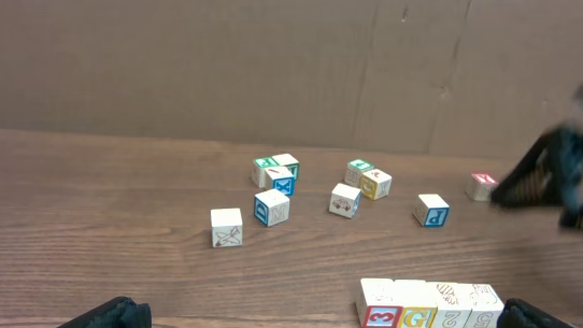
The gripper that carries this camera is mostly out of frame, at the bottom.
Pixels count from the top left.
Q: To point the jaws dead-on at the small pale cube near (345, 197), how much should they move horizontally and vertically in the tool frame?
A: Right 4.4cm and down 12.1cm.
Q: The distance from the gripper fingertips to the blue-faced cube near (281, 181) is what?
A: Around 36.8cm.
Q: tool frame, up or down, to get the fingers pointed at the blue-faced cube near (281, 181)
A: Down.
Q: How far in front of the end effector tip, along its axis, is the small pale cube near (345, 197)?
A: Around 31.7cm.
